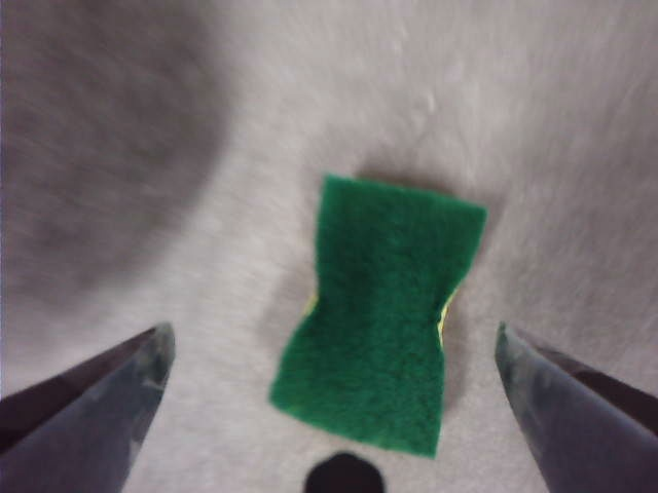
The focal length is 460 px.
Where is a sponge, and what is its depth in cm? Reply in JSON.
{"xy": [360, 375], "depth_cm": 17.6}
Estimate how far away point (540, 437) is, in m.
0.110
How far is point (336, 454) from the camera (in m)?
0.204
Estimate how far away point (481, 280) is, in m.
0.205
